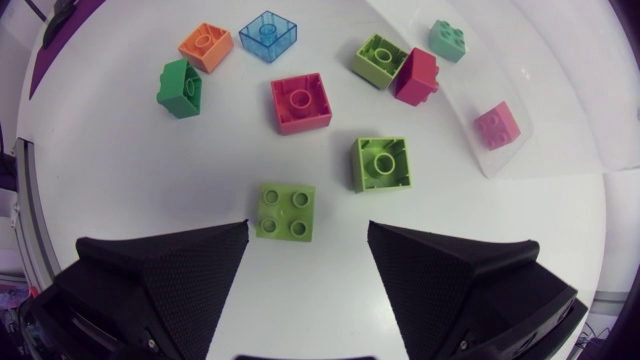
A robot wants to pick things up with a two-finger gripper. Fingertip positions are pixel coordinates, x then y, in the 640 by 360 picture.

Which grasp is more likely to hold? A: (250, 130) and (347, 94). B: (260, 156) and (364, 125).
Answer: A

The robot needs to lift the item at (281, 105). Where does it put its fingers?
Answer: [[260, 118], [338, 102]]

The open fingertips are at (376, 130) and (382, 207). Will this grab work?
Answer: Yes

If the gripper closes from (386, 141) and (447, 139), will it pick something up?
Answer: No

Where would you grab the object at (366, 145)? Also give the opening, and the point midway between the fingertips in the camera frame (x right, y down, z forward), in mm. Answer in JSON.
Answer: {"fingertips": [[314, 178], [426, 163]], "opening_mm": 80, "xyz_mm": [42, 1, 144]}

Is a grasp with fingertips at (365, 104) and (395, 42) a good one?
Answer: Yes

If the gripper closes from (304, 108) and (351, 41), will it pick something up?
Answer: No

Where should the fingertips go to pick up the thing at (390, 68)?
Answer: [[353, 48], [434, 101]]

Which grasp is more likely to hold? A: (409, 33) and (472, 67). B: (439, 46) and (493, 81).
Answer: A

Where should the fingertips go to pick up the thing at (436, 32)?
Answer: [[419, 24], [467, 66]]

